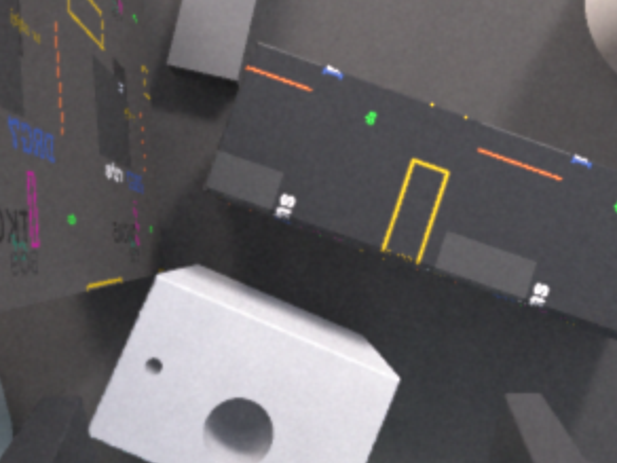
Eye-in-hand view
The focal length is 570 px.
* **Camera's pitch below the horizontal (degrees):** 87
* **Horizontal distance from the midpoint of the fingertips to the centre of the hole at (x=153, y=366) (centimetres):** 3.4
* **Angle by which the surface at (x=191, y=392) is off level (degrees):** 0
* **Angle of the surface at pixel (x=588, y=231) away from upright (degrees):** 90
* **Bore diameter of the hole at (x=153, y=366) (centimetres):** 0.4
